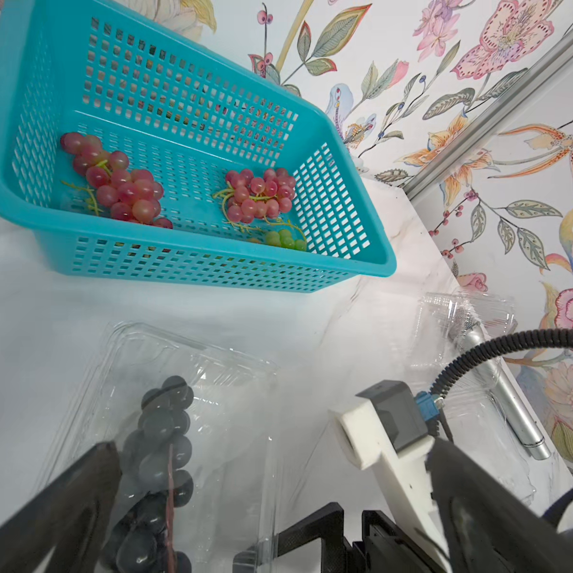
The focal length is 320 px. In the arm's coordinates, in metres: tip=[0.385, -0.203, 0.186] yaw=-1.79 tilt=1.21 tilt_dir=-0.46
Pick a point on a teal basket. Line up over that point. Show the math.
Teal basket: pixel (87, 68)
Going straight down, the gripper lands at: (151, 506)
Error right in the image ~ -0.149 m
Error up in the image ~ 0.336 m
Image right, in the arm's axes = (cos(yaw), sin(yaw)) = (cos(-1.79), sin(-1.79)) = (-0.217, -0.976)
Image up, in the arm's axes = (-sin(yaw), cos(yaw)) = (0.976, -0.217)
Move = error right * image right + error up * image up = -0.149 * (-0.217, -0.976) + 0.336 * (0.976, -0.217) = (0.360, 0.073) m
Goal = tip + move = (0.385, -0.203) + (0.360, 0.073) = (0.745, -0.130) m
Length of the move = sqrt(0.360**2 + 0.073**2) = 0.367 m
Lined up to begin with (within 0.02 m)? 0.367 >= 0.02, so no
